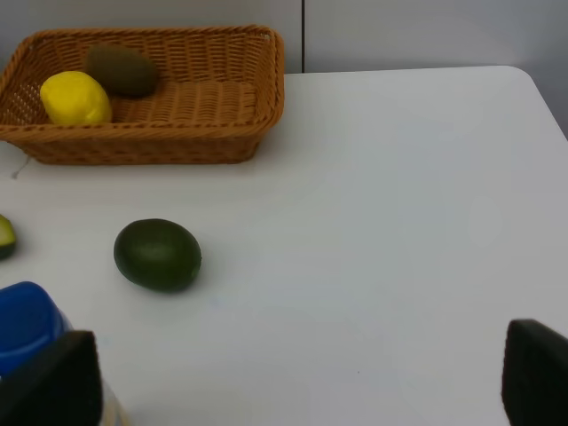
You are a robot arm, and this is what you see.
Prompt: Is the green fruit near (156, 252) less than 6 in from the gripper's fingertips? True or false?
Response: false

